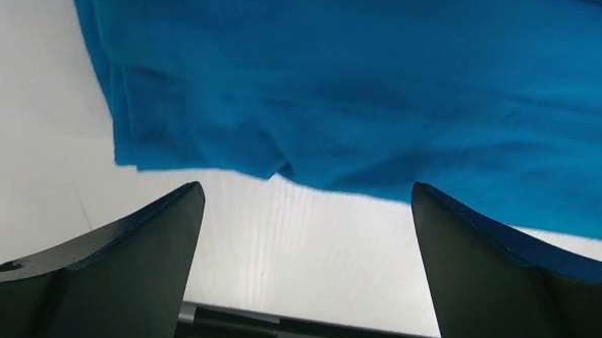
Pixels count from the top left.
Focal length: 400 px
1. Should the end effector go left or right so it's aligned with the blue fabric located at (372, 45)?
Right
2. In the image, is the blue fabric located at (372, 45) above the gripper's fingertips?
Yes
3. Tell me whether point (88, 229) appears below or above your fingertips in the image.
Below
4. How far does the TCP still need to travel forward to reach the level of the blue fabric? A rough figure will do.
24 millimeters
